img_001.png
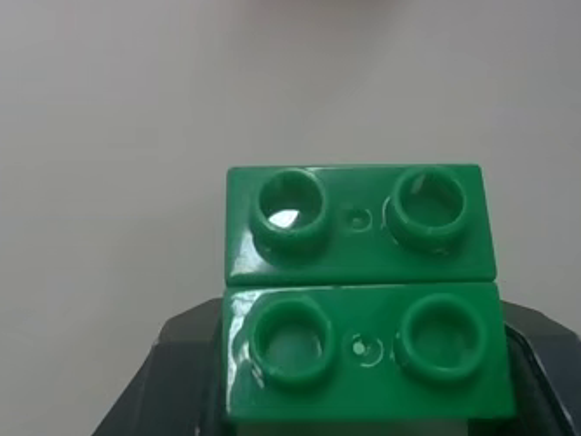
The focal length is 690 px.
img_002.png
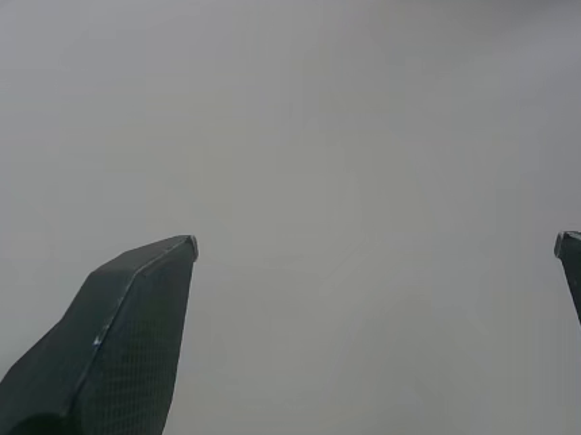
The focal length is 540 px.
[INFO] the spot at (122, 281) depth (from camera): 2.9 in
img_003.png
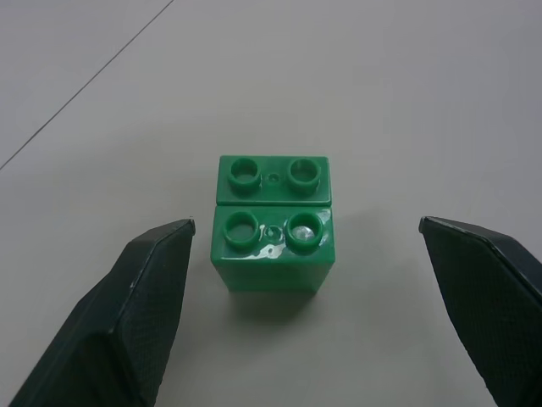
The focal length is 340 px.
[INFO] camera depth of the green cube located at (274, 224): 3.7 in
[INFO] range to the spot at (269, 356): 4.2 in
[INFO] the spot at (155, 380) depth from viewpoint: 2.7 in
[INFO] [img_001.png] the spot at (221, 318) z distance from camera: 3.2 in
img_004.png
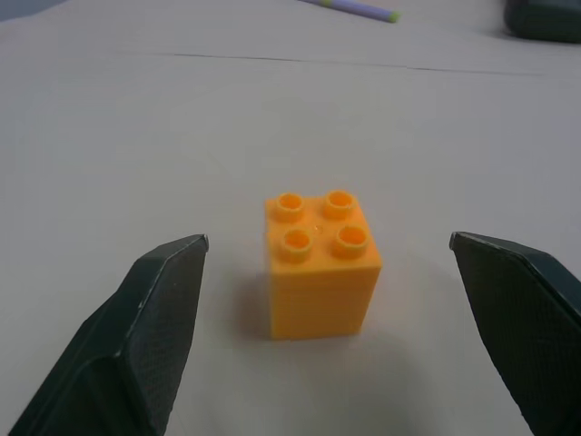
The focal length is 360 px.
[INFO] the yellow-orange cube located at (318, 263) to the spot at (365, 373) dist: 1.7 in
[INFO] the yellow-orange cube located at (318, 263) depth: 3.8 in
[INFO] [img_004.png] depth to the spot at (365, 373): 4.5 in
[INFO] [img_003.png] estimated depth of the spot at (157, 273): 2.8 in
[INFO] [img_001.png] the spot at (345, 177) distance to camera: 3.4 in
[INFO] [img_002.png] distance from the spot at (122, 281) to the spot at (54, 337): 0.4 in
